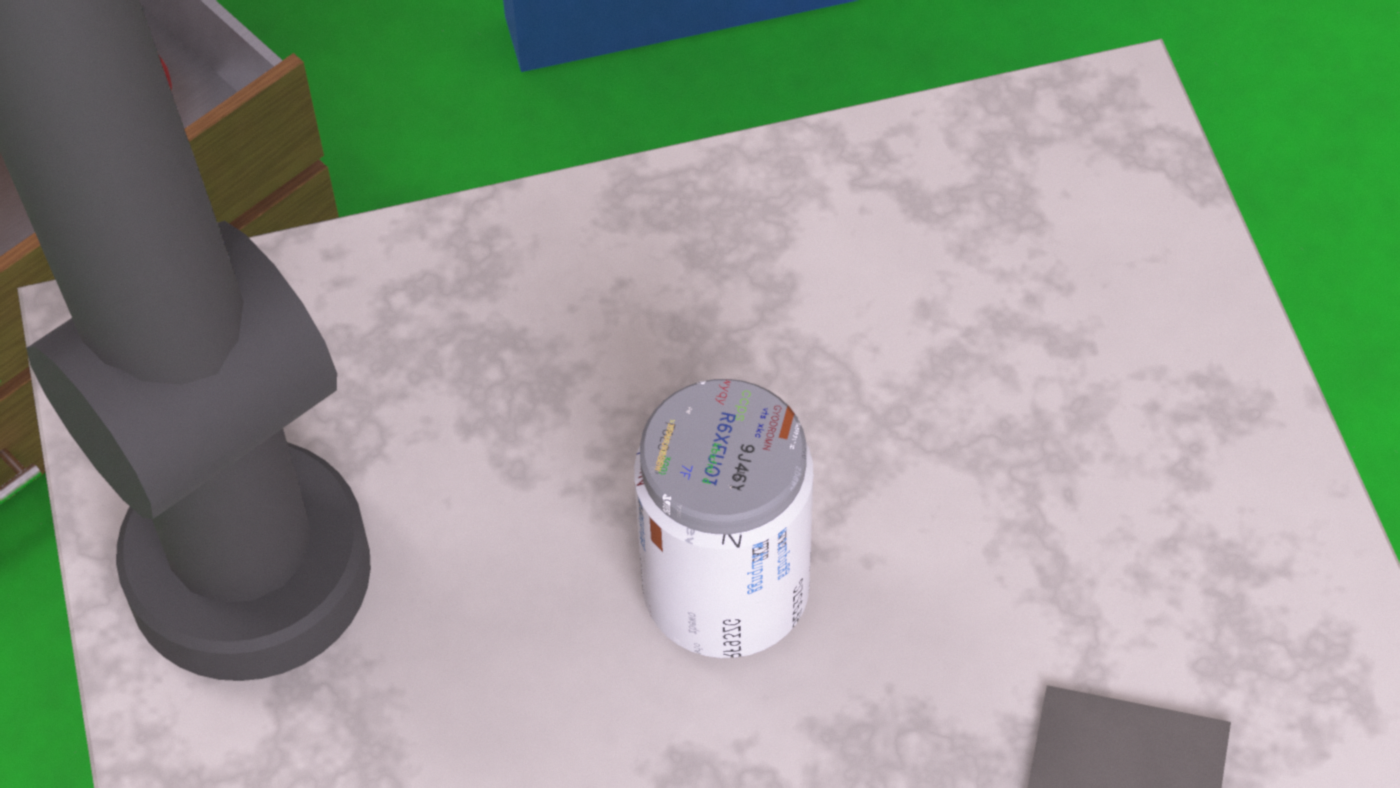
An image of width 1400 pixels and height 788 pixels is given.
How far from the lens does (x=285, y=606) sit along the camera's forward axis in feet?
4.032

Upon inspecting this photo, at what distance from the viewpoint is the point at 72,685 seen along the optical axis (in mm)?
2050

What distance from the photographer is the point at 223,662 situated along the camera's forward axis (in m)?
1.229

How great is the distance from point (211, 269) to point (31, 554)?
1.114m

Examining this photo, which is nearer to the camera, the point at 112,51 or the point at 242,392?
the point at 112,51

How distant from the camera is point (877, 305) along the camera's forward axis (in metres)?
1.352

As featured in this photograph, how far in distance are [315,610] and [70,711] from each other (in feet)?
2.865

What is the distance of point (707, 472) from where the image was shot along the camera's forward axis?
1156mm

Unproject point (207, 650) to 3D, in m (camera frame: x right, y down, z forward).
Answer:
(-0.218, 0.114, 1.222)

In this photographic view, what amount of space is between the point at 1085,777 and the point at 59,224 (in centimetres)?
50.7

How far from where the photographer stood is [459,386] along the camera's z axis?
1.331 meters

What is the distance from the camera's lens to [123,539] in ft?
4.098

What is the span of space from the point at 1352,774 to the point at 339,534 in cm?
46.4

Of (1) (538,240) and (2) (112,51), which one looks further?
(1) (538,240)

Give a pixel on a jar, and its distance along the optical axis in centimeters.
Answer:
[724, 517], 114.5 centimeters

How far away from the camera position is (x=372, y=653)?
1255 mm

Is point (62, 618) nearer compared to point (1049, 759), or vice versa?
point (1049, 759)

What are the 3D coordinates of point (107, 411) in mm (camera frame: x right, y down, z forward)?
(-231, 7, 1075)
